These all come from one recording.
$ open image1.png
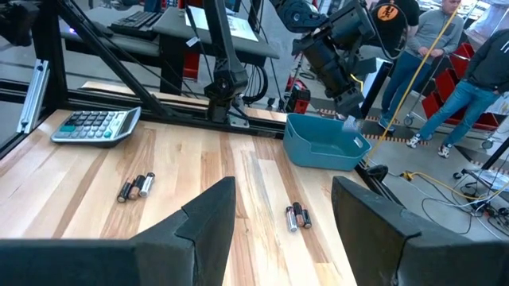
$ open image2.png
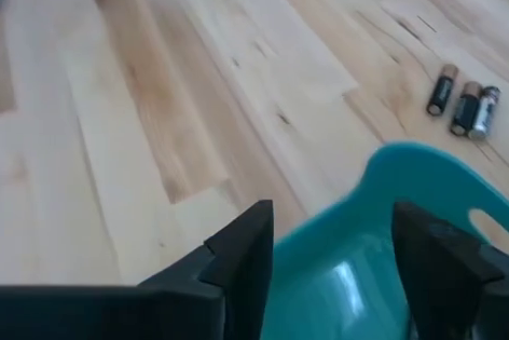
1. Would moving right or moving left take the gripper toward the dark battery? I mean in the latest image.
Right.
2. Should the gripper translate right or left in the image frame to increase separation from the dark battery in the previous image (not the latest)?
Right.
